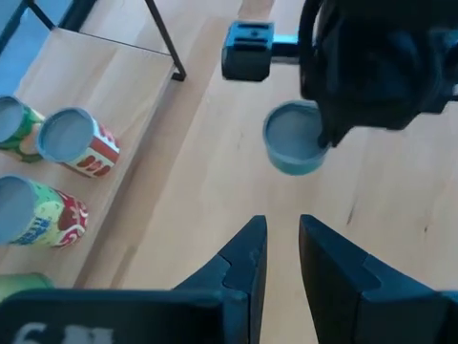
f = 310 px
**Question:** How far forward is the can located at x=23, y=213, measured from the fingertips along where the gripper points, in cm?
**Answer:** 15.6 centimetres.

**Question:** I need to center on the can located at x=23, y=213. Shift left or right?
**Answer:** Left.

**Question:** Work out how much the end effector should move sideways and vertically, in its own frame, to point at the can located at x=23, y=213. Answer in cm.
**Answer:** Left 22.1 centimetres; down 7.4 centimetres.

